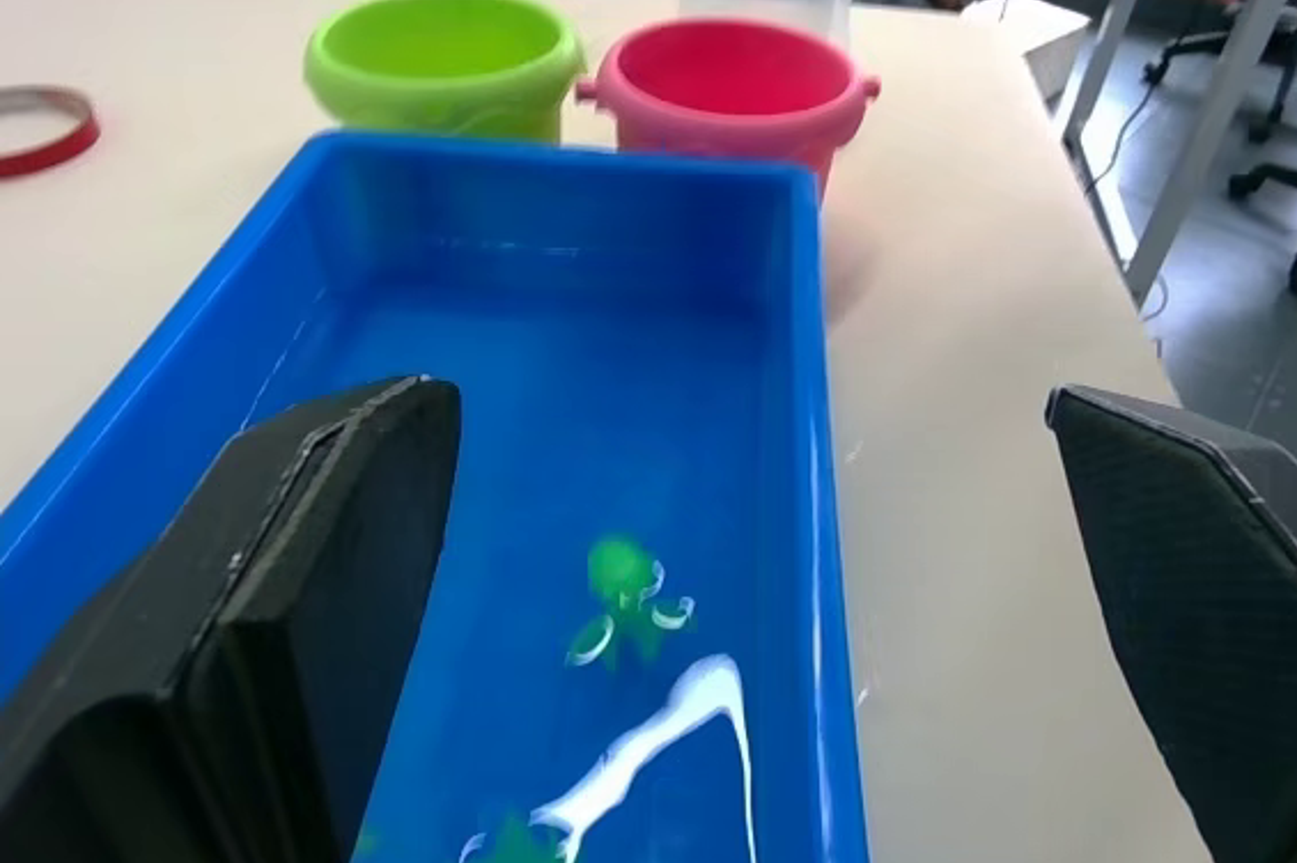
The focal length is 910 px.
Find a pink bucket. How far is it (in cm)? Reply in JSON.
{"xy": [696, 83], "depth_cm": 42.5}
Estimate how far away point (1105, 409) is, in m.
0.087
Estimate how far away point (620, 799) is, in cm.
22.1
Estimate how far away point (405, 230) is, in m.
0.359
